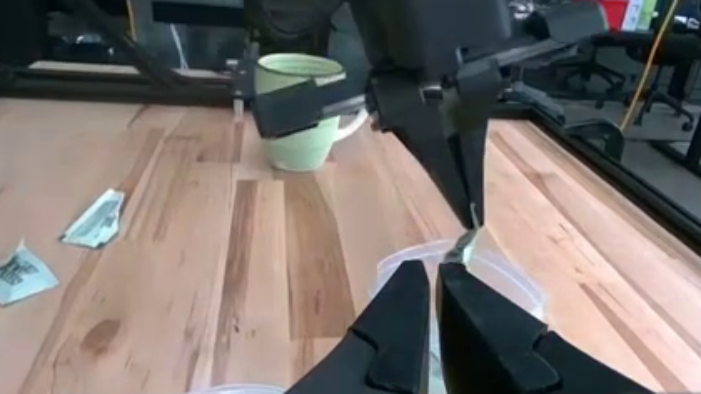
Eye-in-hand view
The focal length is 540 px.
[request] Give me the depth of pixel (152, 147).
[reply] Roughly 58.8 cm.
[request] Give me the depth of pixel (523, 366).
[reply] Roughly 6.2 cm.
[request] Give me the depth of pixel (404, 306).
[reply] Roughly 8.2 cm.
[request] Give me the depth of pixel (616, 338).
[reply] Roughly 35.4 cm.
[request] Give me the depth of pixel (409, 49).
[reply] Roughly 23.0 cm.
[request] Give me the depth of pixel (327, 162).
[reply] Roughly 58.9 cm.
